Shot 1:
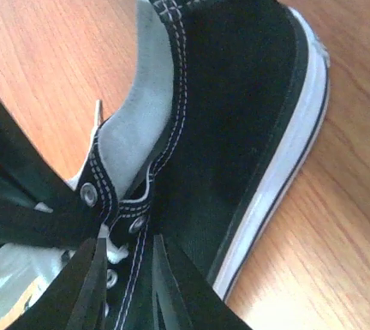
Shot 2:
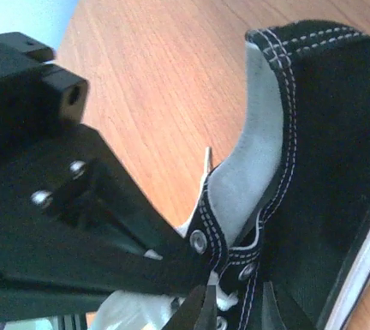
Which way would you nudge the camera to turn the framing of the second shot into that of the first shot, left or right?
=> right
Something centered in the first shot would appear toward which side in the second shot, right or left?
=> right
